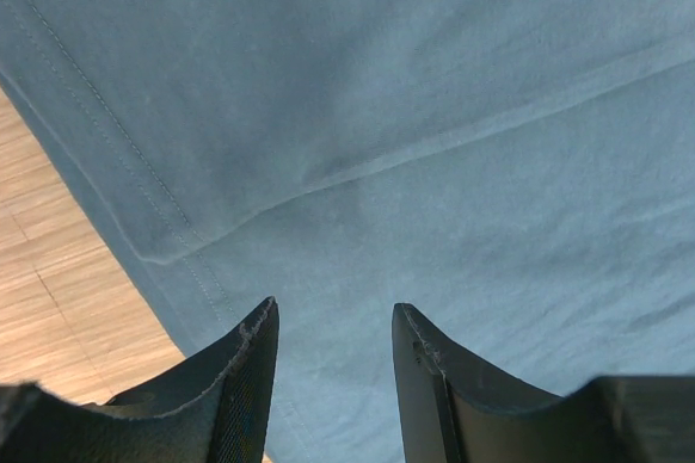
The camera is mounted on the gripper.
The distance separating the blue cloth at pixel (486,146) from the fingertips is 84 mm.
